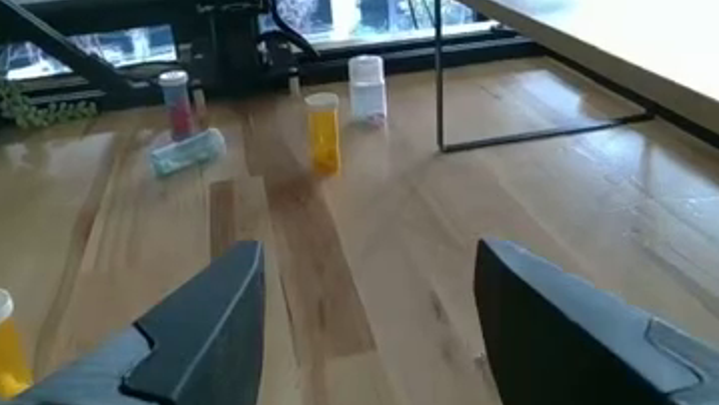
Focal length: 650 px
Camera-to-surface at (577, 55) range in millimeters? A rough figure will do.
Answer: about 326 mm
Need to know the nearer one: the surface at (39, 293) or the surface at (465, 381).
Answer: the surface at (465, 381)
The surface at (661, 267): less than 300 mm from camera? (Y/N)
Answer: N
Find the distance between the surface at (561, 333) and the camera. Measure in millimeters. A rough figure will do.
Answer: about 79 mm
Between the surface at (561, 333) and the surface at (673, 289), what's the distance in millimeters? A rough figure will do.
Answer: about 337 mm
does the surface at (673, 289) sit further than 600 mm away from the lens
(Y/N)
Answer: N
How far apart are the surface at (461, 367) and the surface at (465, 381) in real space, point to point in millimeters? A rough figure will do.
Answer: about 9 mm
